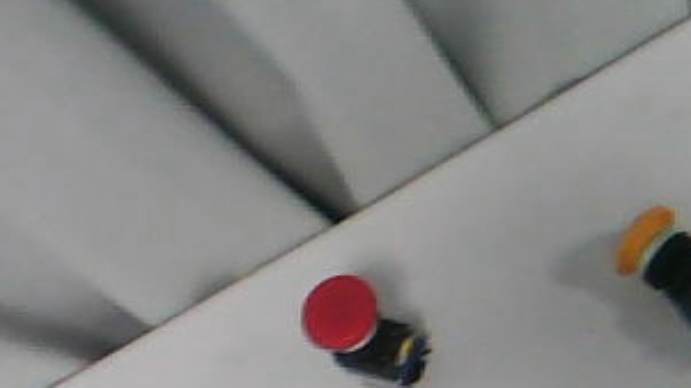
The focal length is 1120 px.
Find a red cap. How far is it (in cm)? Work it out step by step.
Location: (340, 311)
Endpoints: (340, 276), (340, 350)
Span in pixels = 350 - 276 = 74 px
Physical span ~ 3.5 cm
Depth = focal length * physical span / span in pixels = 1120 * 3.5 / 74 = 53.0 cm
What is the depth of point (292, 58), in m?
0.49
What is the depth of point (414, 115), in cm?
57.0
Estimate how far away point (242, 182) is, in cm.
57.2
